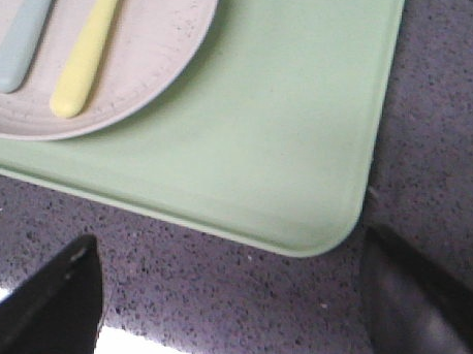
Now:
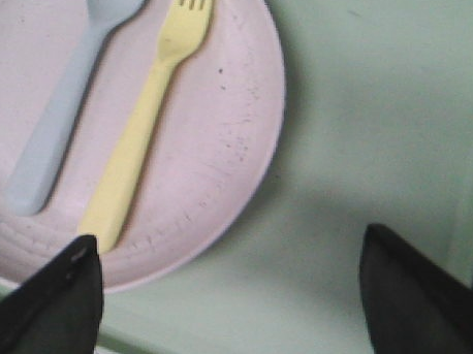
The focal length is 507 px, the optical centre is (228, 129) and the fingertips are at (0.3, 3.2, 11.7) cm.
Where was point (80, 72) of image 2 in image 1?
out of view
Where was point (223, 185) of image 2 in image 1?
[174, 58]
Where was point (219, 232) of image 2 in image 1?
[163, 87]
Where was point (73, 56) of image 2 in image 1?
out of view
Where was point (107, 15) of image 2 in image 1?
out of view
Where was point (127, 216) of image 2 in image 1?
[93, 89]
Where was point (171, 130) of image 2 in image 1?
[130, 19]
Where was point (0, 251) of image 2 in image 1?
out of view
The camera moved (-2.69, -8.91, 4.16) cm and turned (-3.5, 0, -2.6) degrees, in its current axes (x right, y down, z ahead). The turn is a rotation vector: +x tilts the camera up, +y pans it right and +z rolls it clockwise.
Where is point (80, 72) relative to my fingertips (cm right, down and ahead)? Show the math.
Same point in image 1: out of view, so can't triangulate
Depth by eye ≈ 26.9 cm
Right of the camera = (x - centre x) · depth / focal length = (80 - 228) · 26.9 / 507 = -7.9 cm
Down from the camera = (y - centre y) · depth / focal length = (72 - 129) · 26.9 / 507 = -3.0 cm
Offset = (right, down, depth) - fingertips = (-7.9, -3.0, 26.9) - (0.3, 3.2, 11.7) = (-8.2, -6.2, 15.2) cm
Would closing now pinch that exact spot? no
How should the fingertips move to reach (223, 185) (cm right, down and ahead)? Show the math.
Same point in image 1: (174, 58)
Lens distortion: small
With the camera's turn undone = (174, 58) rotated by (3.5, 0, 2.6) degrees = (177, 24)
Shift in y = 24 - 185 = -161 px
Pixels from centre = 24 - 129 = -105 px
Depth = (focal length · move down - pixels from centre · move ahead) / shift = (507 · (-8.91) - (-105) · 4.16) / (-161) = (-4517.37 - (-436.8)) / (-161) = -4080.57 / (-161) = 25.3 cm
Right of the camera = (x - centre x) · depth / focal length = (223 - 228) · 25.3 / 507 = -0.2 cm
Down from the camera = (y - centre y) · depth / focal length = (185 - 129) · 25.3 / 507 = 2.8 cm
Offset = (right, down, depth) - fingertips = (-0.2, 2.8, 25.3) - (0.3, 3.2, 11.7) = (-0.5, -0.4, 13.6) cm
Would closing now pinch that exact spot? no
